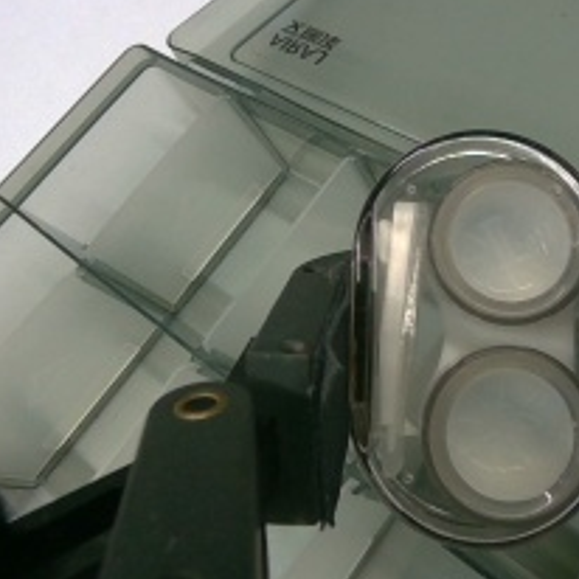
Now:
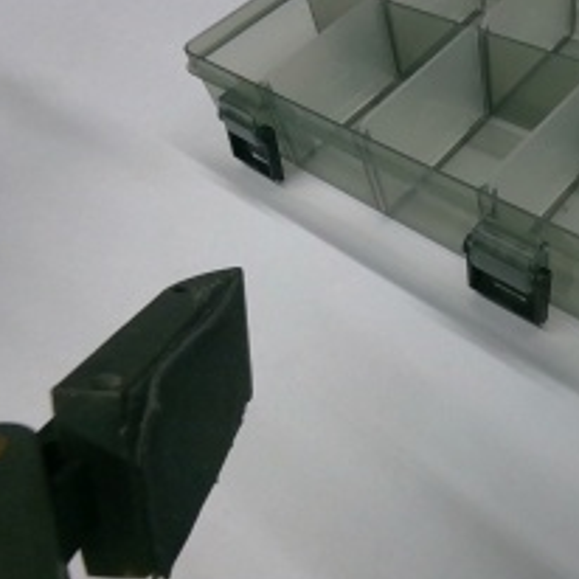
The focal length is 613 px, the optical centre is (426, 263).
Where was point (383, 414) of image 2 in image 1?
out of view
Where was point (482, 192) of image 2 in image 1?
out of view
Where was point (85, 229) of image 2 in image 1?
out of view
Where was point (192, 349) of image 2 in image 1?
on the gripper
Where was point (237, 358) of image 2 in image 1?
on the gripper
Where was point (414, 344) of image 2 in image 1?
out of view
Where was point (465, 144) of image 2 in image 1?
hidden
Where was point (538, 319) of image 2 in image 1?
out of view
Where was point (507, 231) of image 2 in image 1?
out of view
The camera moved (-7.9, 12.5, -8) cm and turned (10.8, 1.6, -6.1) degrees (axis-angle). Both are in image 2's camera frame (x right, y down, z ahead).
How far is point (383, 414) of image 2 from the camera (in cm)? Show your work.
In image 1: out of view, so can't triangulate
Estimated depth ≈ 17.7 cm
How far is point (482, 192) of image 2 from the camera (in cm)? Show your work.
In image 1: out of view, so can't triangulate
Estimated depth ≈ 16.7 cm
